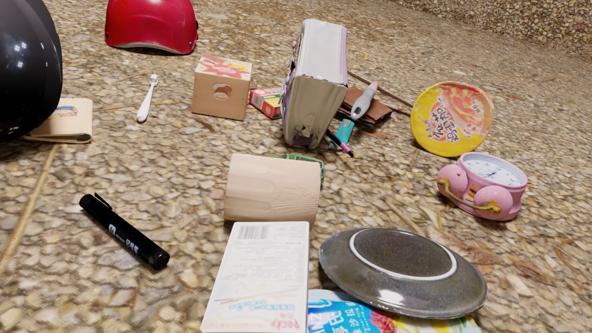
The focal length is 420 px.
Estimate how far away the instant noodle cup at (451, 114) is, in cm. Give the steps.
Opposite edges: (410, 119), (492, 119)
Physical span ≈ 15.6 cm
Span in pixels = 492 - 410 = 82 px
Depth = focal length × physical span / span in pixels = 420 × 15.6 / 82 = 79.9 cm
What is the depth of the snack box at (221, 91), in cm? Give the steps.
Opposite edges: (225, 58), (216, 116)
Physical span ≈ 10.5 cm
Span in pixels = √((225 - 216)² + (116 - 58)²) = 59 px
Depth = focal length × physical span / span in pixels = 420 × 10.5 / 59 = 74.7 cm
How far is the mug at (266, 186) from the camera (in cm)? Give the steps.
Opposite edges: (226, 186), (319, 197)
Physical span ≈ 11.5 cm
Span in pixels = √((319 - 226)² + (197 - 186)²) = 94 px
Depth = focal length × physical span / span in pixels = 420 × 11.5 / 94 = 51.4 cm
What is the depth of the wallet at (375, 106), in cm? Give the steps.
Opposite edges: (347, 89), (389, 115)
Physical span ≈ 9.9 cm
Span in pixels = √((389 - 347)² + (115 - 89)²) = 49 px
Depth = focal length × physical span / span in pixels = 420 × 9.9 / 49 = 84.9 cm
